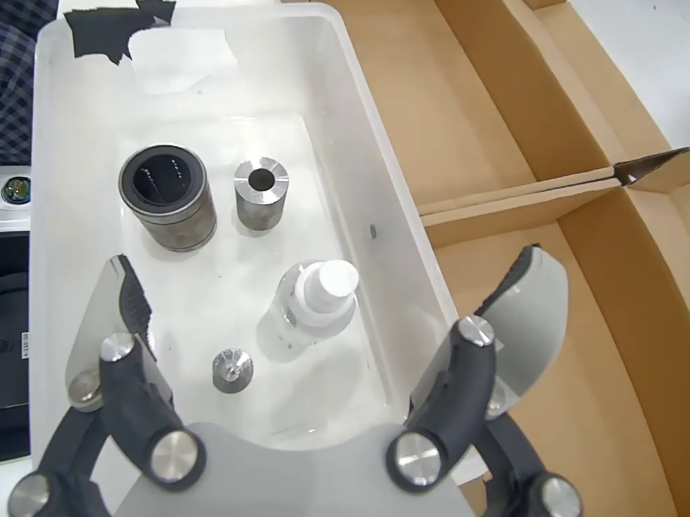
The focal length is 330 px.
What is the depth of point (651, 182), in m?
0.27
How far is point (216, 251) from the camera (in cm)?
25.3
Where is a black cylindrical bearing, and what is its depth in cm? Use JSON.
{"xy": [163, 181], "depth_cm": 22.0}
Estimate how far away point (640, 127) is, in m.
0.39
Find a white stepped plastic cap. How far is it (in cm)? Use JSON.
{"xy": [329, 288], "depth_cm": 11.6}
